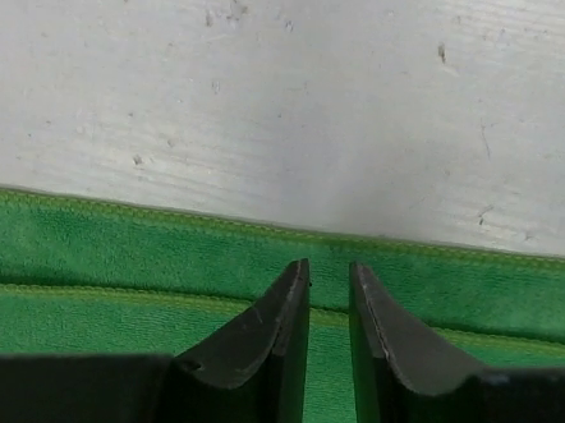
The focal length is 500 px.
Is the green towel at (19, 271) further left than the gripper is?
yes

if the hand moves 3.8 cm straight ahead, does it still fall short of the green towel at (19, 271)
no

